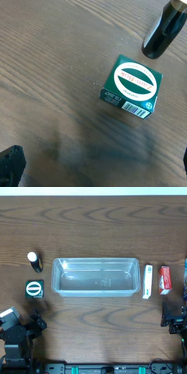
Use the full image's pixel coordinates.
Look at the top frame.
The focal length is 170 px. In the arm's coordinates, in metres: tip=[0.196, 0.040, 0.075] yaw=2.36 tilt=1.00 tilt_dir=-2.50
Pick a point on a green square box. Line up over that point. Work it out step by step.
Green square box: pixel (133, 86)
Spot straight below the gripper: (78, 170)
Offset right in the picture ≈ 0.055 m
Offset up in the picture ≈ 0.092 m
Picture right, in the arm's axes = (cos(yaw), sin(yaw)) = (cos(2.36), sin(2.36)) = (-0.710, 0.704)
Picture up, in the arm's axes = (-sin(yaw), cos(yaw)) = (-0.704, -0.710)
Move = offset right × picture right + offset up × picture up = 0.055 × (-0.710, 0.704) + 0.092 × (-0.704, -0.710) = (-0.104, -0.027) m
Target = tip + move = (0.196, 0.040) + (-0.104, -0.027) = (0.092, 0.013) m
Distance to move = √((-0.104)² + (-0.027)²) = 0.107 m
Lined up before moving (within 0.02 m)? 0.107 ≥ 0.02, so no
